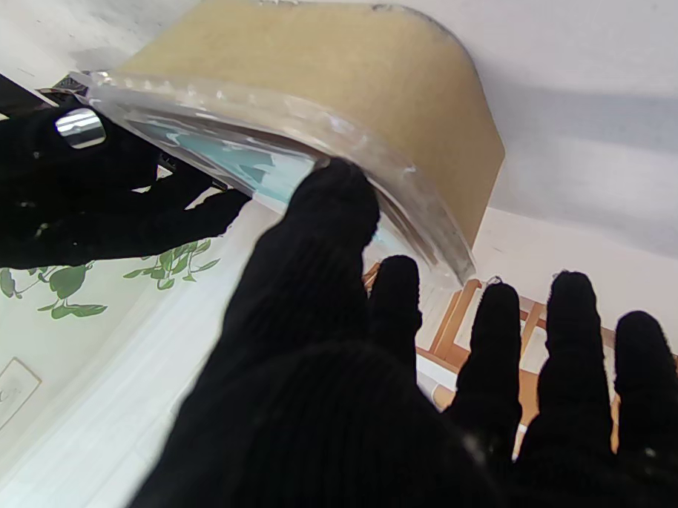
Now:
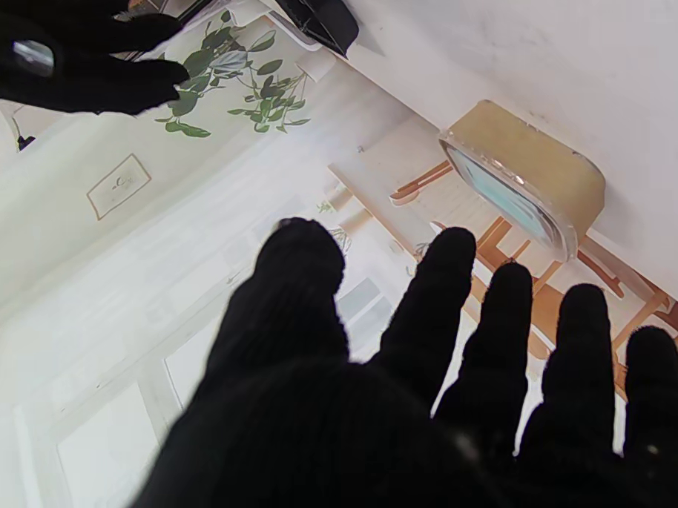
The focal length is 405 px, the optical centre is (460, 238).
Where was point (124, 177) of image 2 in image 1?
[7, 389]
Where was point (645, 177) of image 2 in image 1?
[574, 245]
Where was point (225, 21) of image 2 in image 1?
hidden
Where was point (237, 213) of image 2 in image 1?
[150, 393]
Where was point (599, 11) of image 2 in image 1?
hidden
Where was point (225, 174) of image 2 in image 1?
[131, 349]
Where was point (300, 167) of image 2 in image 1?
[216, 317]
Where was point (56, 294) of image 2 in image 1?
out of view
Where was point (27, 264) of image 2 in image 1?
out of view
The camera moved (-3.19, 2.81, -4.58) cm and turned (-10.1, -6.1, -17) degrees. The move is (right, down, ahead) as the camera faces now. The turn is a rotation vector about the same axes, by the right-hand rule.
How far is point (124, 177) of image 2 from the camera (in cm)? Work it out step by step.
Same point in image 1: (7, 389)
Lens distortion: too large to triangulate
Depth by eye ≈ 80.3 cm
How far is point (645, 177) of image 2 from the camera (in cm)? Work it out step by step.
Same point in image 1: (574, 245)
Lens distortion: small
Without the rotation = (574, 245) rotated by (10.1, 6.1, 17) degrees = (626, 214)
Disparity in y = 214 - 177 = 37 px
Pixels from centre = 214 - 238 = -24 px
Depth = (focal length × move down - pixels from centre × move ahead) / disparity = (405 × 2.81 - (-24) × (-4.58)) / 37 = (1138.05 - 109.92) / 37 = 1028.13 / 37 = 27.8 cm
